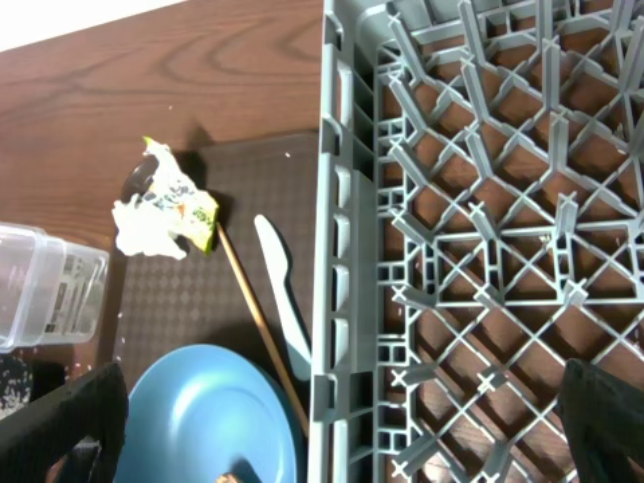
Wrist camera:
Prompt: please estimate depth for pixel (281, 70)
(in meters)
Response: It's roughly 0.496 meters from the lens.

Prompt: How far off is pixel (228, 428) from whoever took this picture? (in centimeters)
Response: About 41.9 centimeters.

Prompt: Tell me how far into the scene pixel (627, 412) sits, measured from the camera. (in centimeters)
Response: That's 6.7 centimeters.

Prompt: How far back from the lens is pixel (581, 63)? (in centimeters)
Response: 32.4 centimeters or so.

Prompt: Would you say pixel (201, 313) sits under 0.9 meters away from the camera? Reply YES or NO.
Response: YES

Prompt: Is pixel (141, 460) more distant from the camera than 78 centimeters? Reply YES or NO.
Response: NO

